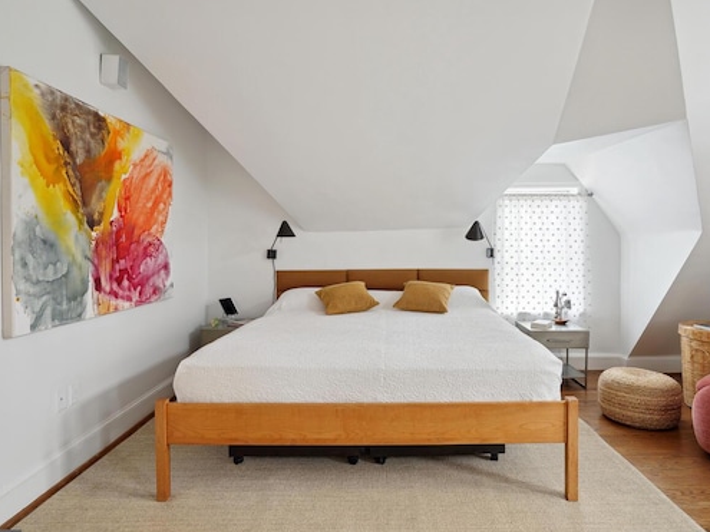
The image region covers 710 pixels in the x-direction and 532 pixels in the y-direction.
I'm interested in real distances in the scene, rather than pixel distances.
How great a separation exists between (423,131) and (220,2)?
52.3 inches

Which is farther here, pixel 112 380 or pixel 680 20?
pixel 112 380

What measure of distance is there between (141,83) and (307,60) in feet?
4.51

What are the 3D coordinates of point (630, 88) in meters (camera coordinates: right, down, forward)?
(1.58, -1.02, 2.50)

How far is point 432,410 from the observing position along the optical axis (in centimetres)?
212

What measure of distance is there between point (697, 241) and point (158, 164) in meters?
3.81

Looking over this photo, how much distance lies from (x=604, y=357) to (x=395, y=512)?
3.09 meters

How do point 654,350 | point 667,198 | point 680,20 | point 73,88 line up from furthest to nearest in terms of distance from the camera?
1. point 654,350
2. point 667,198
3. point 73,88
4. point 680,20

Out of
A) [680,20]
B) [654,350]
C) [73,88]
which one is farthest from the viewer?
[654,350]

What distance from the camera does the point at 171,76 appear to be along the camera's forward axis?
2.59 m

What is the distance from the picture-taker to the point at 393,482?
2269mm

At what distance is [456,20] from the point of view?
2079 millimetres

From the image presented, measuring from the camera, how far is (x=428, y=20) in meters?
2.09

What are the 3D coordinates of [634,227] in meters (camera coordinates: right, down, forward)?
(2.44, -0.34, 3.84)

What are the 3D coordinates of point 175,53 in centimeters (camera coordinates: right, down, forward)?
(-93, -112, 243)

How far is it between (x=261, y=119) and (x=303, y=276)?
177cm

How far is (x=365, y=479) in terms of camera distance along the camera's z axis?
2.30 m

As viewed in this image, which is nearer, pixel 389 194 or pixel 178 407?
pixel 178 407

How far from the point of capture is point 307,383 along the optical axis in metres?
2.22

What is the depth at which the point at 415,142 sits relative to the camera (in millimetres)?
2962

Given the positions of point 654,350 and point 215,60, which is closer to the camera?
point 215,60

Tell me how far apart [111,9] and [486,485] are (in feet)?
9.74

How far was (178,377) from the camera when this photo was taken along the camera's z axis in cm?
226
